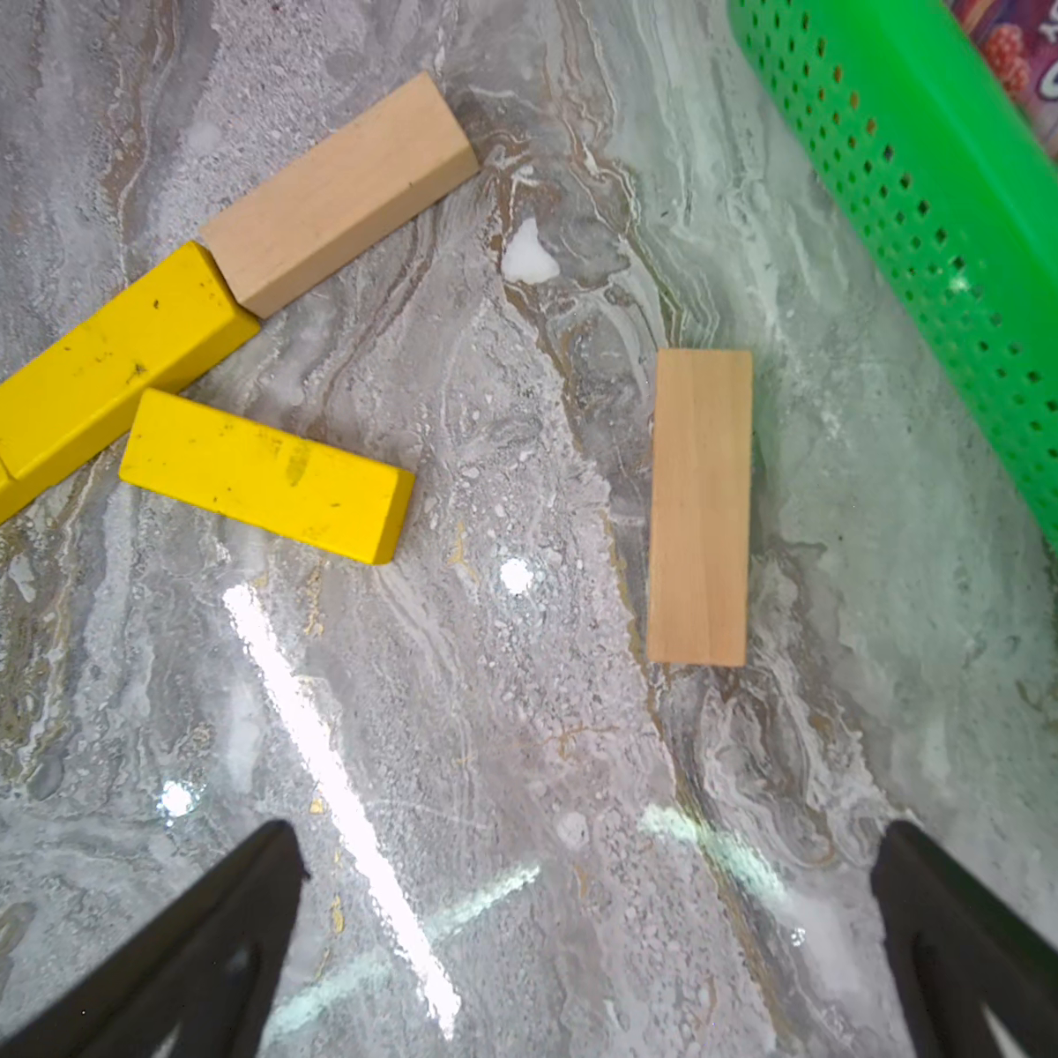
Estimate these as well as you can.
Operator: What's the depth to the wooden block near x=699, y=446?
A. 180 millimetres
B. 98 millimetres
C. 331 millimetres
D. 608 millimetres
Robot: A.
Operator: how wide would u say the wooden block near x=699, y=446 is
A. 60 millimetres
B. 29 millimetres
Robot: B.
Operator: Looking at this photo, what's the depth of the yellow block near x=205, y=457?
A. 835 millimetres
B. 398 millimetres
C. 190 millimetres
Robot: C.
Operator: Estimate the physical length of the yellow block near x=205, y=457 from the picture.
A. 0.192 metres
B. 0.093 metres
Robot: B.
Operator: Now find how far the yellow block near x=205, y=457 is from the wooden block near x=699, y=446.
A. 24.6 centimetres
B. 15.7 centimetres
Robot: B.
